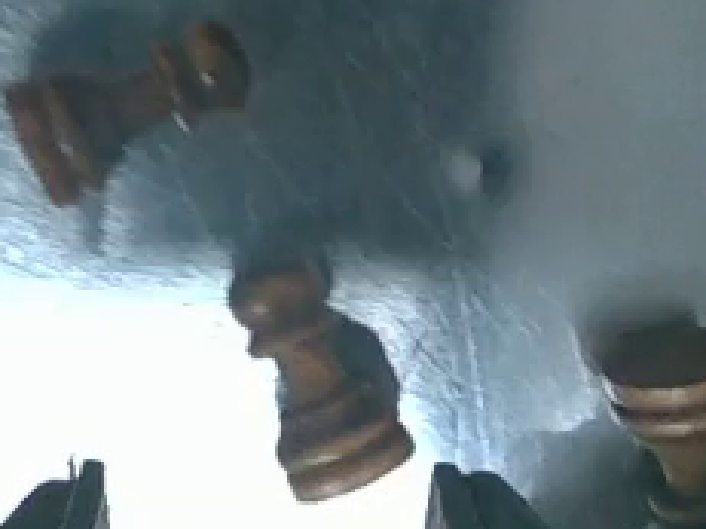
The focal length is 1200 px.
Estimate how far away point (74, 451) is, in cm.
15.1
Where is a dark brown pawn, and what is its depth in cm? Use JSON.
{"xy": [77, 120], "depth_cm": 13.3}
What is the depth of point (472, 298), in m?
0.148
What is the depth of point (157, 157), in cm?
14.6
